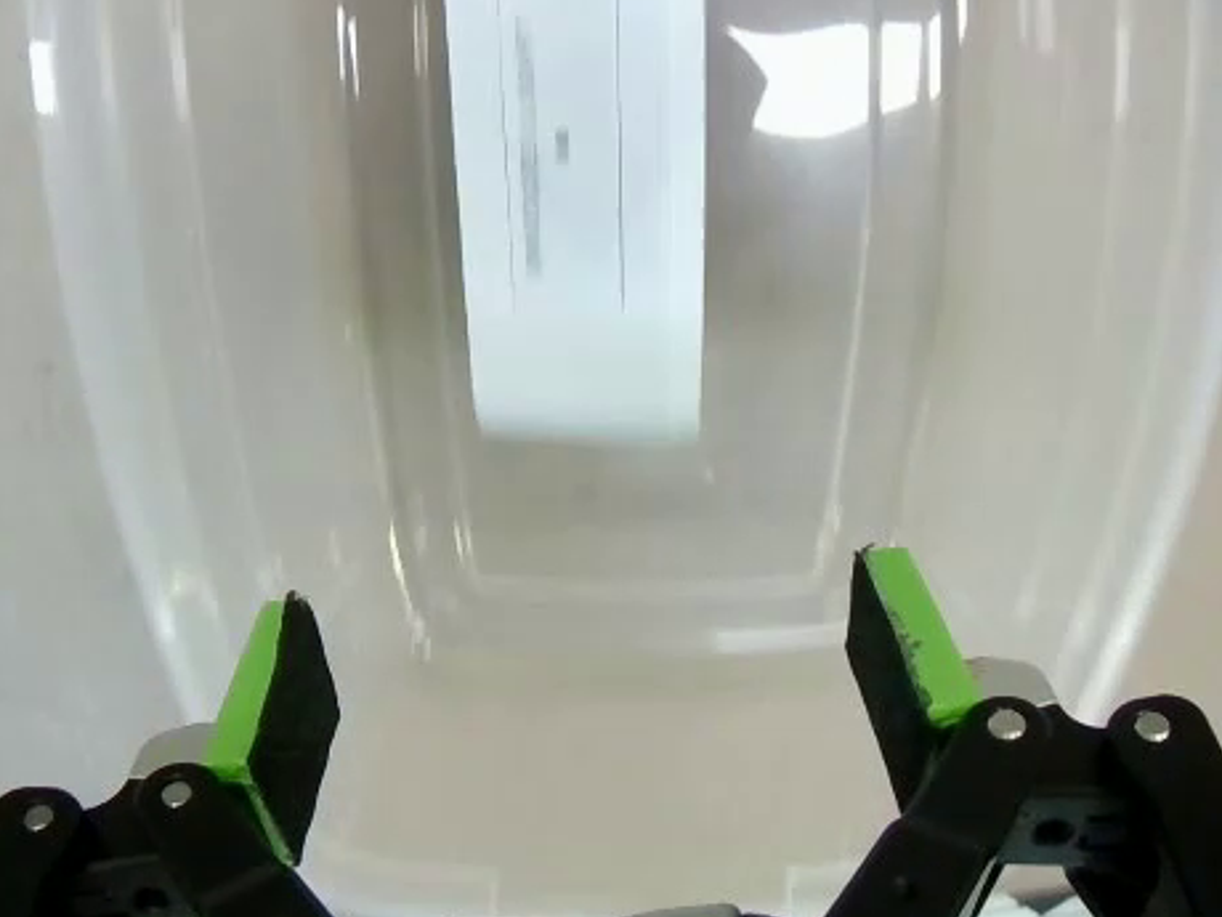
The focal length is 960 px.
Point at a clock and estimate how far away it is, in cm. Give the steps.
Location: (572, 104)
Opposite edges: (452, 114), (702, 114)
Span in the image = 702 - 452 = 250 px
True span ~ 4.7 cm
Distance = focal length * true span / span in the image = 960 * 4.7 / 250 = 18.0 cm
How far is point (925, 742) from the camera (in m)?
0.097
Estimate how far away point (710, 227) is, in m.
0.255
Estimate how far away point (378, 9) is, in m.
0.238
